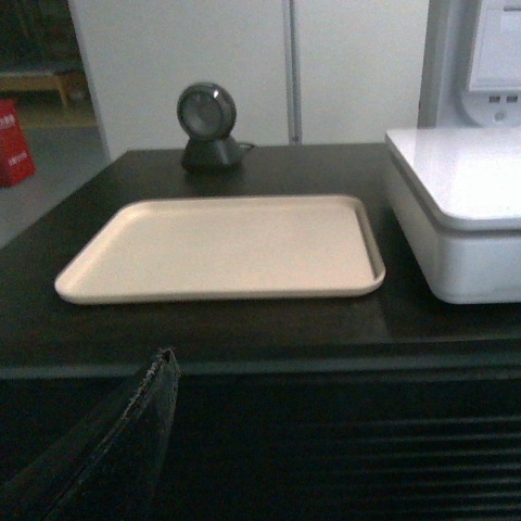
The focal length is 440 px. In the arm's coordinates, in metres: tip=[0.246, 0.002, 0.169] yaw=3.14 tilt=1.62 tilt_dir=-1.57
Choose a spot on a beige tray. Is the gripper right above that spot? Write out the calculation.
Beige tray: at (308, 244)
Going straight down, the gripper lands: below the image
Offset right in the image ~ -0.015 m
Offset up in the image ~ 0.353 m
Image right, in the arm's axes = (cos(yaw), sin(yaw)) = (cos(3.14), sin(3.14)) = (-1.000, 0.002)
Image up, in the arm's axes = (-sin(yaw), cos(yaw)) = (-0.002, -1.000)
Move = offset right * image right + offset up * image up = -0.015 * (-1.000, 0.002) + 0.353 * (-0.002, -1.000) = (0.014, -0.353) m
Target = tip + move = (0.246, 0.002) + (0.014, -0.353) = (0.260, -0.351) m
Distance to move = sqrt(0.014**2 + (-0.353)**2) = 0.353 m
Lined up (within 0.02 m)? 0.353 >= 0.02, so no
